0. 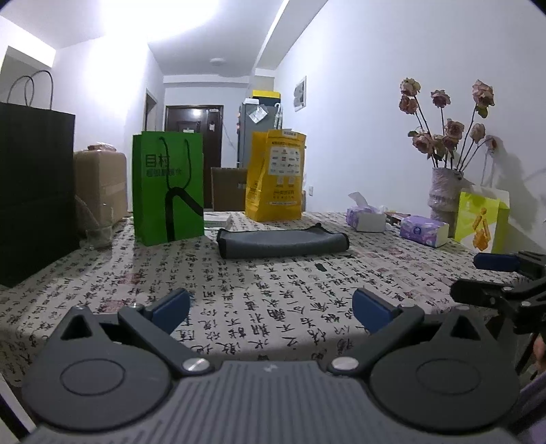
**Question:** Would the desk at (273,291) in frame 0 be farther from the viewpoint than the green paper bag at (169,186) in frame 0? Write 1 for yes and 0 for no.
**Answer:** 0

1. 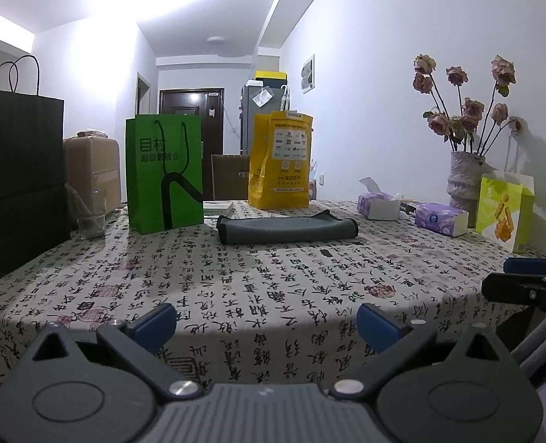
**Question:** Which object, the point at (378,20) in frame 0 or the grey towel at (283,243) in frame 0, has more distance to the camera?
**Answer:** The point at (378,20) in frame 0 is deeper.

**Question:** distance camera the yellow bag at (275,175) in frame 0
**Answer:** About 81.8 centimeters from the camera.

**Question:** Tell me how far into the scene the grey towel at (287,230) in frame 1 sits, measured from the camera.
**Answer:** Looks like 56.2 centimeters.

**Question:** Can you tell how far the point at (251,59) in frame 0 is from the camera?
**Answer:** Close to 348.9 centimeters.

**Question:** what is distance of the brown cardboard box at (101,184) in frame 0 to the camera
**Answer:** 54.7 centimeters or so.

